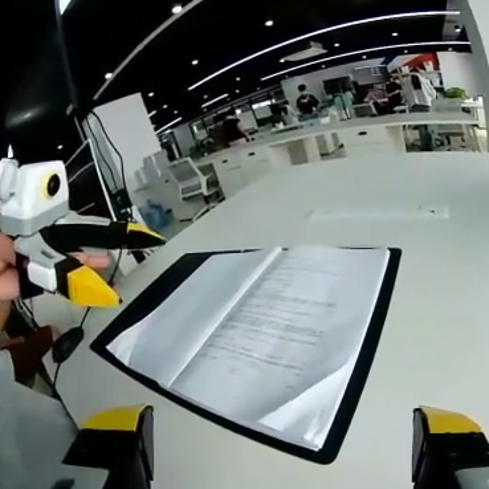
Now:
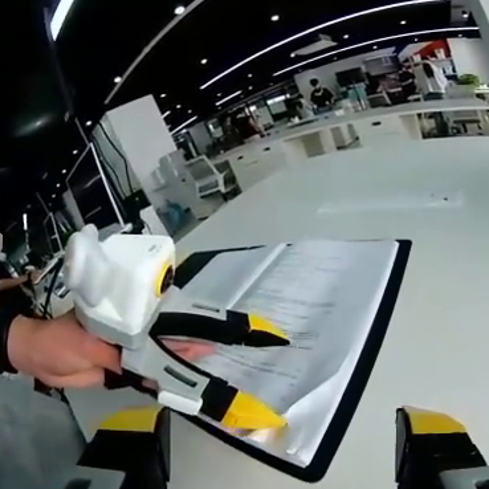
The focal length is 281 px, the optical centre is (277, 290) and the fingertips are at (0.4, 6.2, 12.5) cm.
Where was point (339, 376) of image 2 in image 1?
[344, 368]
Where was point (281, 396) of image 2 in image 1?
[288, 385]
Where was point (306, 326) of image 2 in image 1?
[309, 323]
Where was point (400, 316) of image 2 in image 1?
[394, 318]
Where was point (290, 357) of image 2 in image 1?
[295, 350]
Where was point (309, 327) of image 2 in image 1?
[311, 324]
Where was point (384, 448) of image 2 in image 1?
[397, 441]
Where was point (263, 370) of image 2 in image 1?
[268, 362]
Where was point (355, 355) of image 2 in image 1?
[356, 350]
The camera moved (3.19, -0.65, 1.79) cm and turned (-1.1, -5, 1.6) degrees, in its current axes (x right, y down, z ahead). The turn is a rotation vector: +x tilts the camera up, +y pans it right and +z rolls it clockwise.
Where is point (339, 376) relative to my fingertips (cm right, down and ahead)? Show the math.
In image 1: (344, 368)
Lens distortion: small
Without the rotation = (344, 368) rotated by (1.1, 5, -1.6) degrees = (372, 362)
Shift in x = 372 - 339 = 33 px
Pixels from centre = 372 - 277 = 95 px
Depth = (focal length · move right - pixels from centre · move ahead) / shift = (281 · 3.19 - 95 · 1.79) / 33 = (896.39 - 170.05) / 33 = 726.34 / 33 = 22.0 cm
Right of the camera ≈ 5.1 cm
Down from the camera ≈ 7.1 cm
From the fingertips = (right, down, depth) - fingertips = (5.1, 7.1, 22.0) - (0.4, 6.2, 12.5) = (4.7, 0.9, 9.5) cm
Would closing now pinch that exact spot? no
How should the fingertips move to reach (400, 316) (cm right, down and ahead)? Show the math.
In image 1: (394, 318)
Lens distortion: small
Without the rotation = (394, 318) rotated by (1.1, 5, -1.6) degrees = (424, 310)
Shift in x = 424 - 400 = 24 px
Pixels from centre = 424 - 277 = 147 px
Depth = (focal length · move right - pixels from centre · move ahead) / shift = (281 · 3.19 - 147 · 1.79) / 24 = (896.39 - 263.13) / 24 = 633.26 / 24 = 26.4 cm
Right of the camera ≈ 12.5 cm
Down from the camera ≈ 2.6 cm
From the fingertips = (right, down, depth) - fingertips = (12.5, 2.6, 26.4) - (0.4, 6.2, 12.5) = (12.1, -3.6, 13.9) cm
Would closing now pinch that exact spot? no
